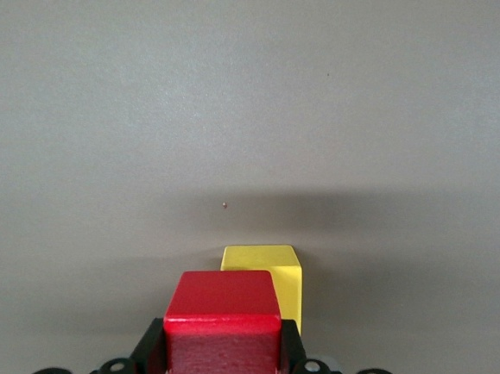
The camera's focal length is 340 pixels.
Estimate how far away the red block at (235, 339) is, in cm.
14.9
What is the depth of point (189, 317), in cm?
14.6
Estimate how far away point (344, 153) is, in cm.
23.6
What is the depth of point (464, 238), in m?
0.248
